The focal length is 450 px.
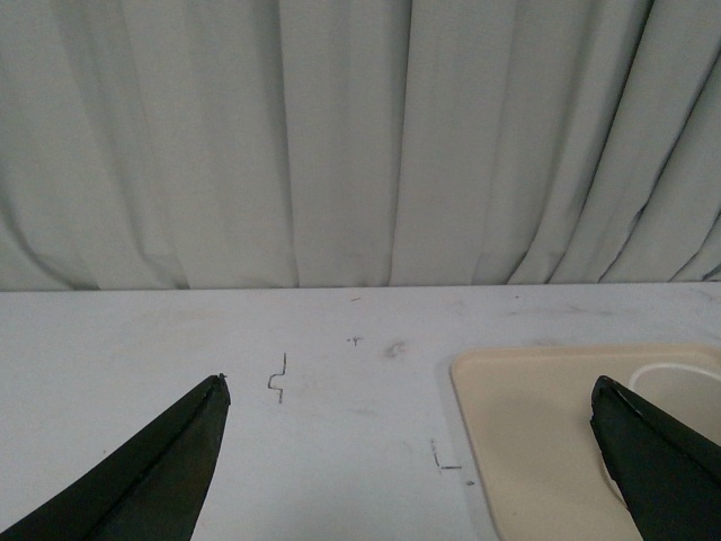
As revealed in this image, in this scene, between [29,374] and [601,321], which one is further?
[601,321]

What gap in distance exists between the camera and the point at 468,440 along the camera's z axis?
0.390 m

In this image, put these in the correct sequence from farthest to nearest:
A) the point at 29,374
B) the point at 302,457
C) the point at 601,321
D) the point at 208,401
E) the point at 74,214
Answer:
1. the point at 601,321
2. the point at 74,214
3. the point at 29,374
4. the point at 302,457
5. the point at 208,401

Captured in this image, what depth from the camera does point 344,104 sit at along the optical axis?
43.9 centimetres

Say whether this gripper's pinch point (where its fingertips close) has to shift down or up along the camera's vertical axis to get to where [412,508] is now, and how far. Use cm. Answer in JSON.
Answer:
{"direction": "down", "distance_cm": 15.2}

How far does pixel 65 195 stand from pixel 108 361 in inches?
7.37

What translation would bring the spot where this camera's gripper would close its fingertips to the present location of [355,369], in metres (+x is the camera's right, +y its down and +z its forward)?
(-0.014, 0.074, 0.366)

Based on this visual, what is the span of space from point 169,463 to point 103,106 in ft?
1.549

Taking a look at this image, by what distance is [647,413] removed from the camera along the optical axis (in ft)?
0.278

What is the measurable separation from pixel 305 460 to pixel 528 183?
1.248 ft

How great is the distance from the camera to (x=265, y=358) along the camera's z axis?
48.1 cm

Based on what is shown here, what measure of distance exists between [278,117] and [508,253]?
326mm

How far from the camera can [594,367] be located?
46.9cm

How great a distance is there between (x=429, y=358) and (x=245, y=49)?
35.6 cm

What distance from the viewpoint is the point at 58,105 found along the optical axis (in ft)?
1.413

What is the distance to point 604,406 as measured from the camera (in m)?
0.095

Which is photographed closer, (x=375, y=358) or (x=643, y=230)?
(x=375, y=358)

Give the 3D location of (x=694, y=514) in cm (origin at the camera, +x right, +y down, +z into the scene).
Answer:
(5.5, 3.9, 7.3)

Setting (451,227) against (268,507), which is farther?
(451,227)

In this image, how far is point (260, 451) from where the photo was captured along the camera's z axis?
1.240 ft

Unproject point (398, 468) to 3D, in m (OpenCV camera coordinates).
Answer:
(0.031, 0.155, 0.365)

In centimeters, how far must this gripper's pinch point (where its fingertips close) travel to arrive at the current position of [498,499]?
29.5

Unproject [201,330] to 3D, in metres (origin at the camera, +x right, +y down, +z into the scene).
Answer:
(-0.185, 0.062, 0.521)

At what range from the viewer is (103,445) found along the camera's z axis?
38.2 centimetres

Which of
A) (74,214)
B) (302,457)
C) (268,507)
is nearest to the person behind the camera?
(268,507)

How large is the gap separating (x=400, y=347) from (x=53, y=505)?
445 mm

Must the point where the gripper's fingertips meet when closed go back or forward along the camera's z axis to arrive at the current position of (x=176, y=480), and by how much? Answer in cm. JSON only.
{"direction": "back", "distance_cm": 2.4}
